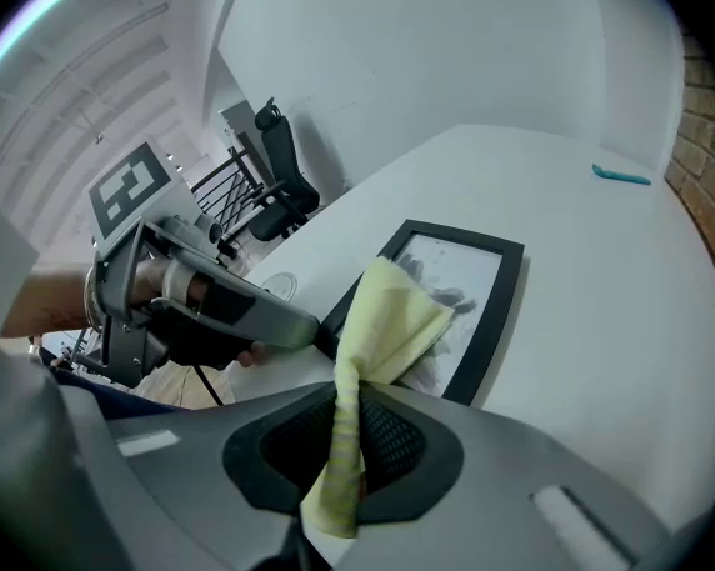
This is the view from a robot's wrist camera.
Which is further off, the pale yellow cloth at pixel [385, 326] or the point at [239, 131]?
The point at [239, 131].

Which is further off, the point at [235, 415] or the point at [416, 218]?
The point at [416, 218].

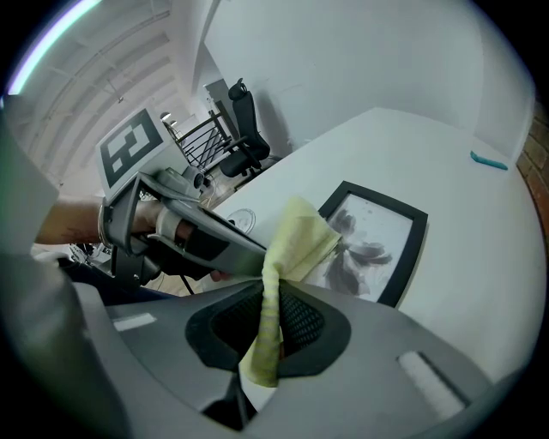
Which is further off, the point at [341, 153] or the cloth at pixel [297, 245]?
The point at [341, 153].

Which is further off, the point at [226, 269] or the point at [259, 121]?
The point at [259, 121].

